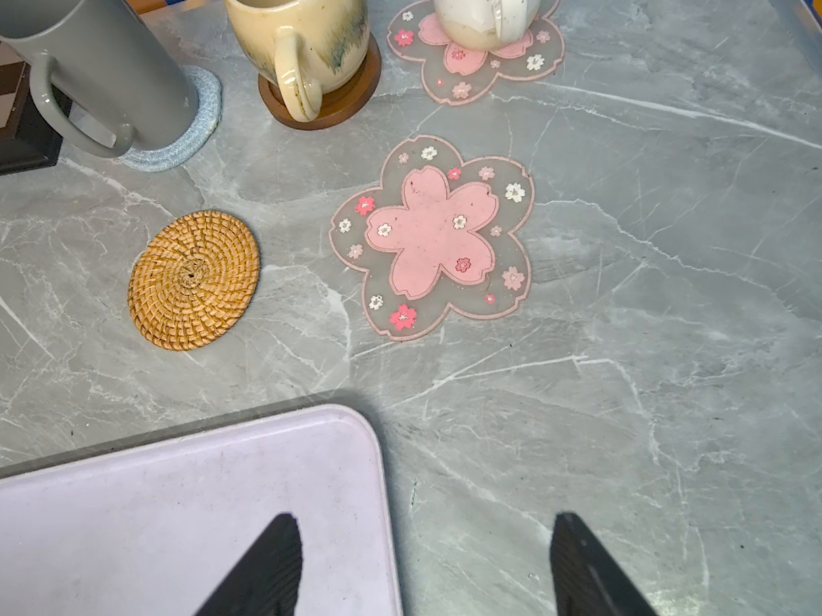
With columns numbered from the right edge, is the column shift that would bring the pale-blue coaster at (208, 113) to the centre positive or negative? Negative
Suppose the frame gets spun around a half turn. Would the brown disc then be to the left or right of the grey cup at (95, 43)? Left
If you were moving the pink flower coaster at (538, 62) instead, would you move it left or right, as the camera sees it, to put it dead centre? Left
